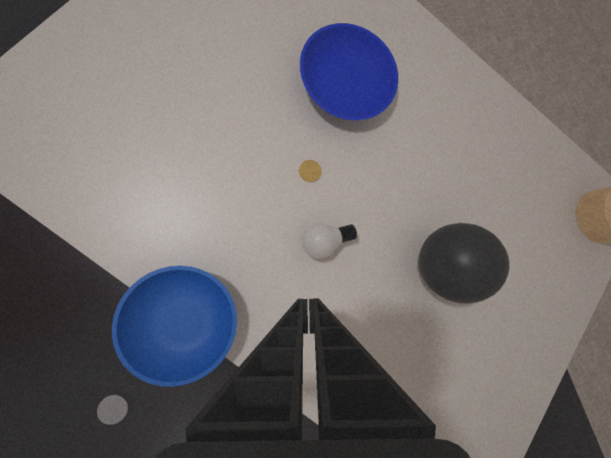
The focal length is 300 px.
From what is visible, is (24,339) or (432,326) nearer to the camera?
(24,339)

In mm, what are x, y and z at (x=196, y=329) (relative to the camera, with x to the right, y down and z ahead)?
(-85, 79, 231)

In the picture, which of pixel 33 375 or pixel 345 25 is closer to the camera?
pixel 33 375

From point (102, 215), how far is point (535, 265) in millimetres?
401

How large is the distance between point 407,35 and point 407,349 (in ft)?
1.012

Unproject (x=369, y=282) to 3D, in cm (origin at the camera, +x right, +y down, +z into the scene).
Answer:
(5.8, 4.8, 26.6)

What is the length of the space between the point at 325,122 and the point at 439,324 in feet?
0.705

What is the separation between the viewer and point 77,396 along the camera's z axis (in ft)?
0.710

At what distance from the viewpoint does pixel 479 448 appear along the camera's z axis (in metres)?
0.267

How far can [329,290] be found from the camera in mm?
258

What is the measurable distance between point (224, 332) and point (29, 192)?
0.595 feet

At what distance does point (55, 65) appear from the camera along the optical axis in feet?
0.784

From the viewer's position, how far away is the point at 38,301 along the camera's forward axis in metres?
0.219

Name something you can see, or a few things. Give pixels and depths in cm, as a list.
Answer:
- cylinder (598, 215): 29.5 cm
- coin (310, 170): 26.6 cm
- ball (464, 263): 21.7 cm
- bulb (325, 239): 23.2 cm
- bowl (174, 326): 22.9 cm

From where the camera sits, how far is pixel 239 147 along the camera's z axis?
25.9 centimetres

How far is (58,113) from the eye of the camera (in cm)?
23.5

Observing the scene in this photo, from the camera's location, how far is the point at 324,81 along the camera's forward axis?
0.906ft

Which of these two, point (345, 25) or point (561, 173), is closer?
point (345, 25)
